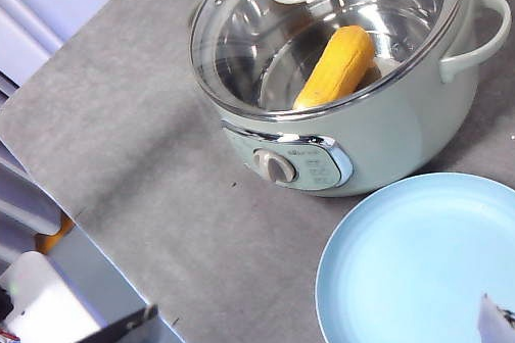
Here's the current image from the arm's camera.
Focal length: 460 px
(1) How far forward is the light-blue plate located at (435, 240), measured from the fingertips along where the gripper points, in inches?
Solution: Approximately 10.1 inches.
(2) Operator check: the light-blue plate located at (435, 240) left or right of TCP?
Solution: That's right.
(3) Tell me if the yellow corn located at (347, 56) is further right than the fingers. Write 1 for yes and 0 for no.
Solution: 1
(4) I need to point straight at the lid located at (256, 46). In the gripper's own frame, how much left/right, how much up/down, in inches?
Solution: The in-plane displacement from the gripper axis to the lid located at (256, 46) amounts to 2.7 inches left and 2.9 inches up.
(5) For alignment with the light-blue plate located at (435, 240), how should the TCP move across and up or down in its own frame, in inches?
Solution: The gripper should go 3.8 inches right and 3.3 inches down.
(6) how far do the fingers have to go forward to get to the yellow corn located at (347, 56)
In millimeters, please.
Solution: 324 millimeters forward.
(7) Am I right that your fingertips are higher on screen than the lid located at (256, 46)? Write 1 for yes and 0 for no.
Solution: 0.
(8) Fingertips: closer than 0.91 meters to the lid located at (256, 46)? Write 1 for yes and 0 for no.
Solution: 1
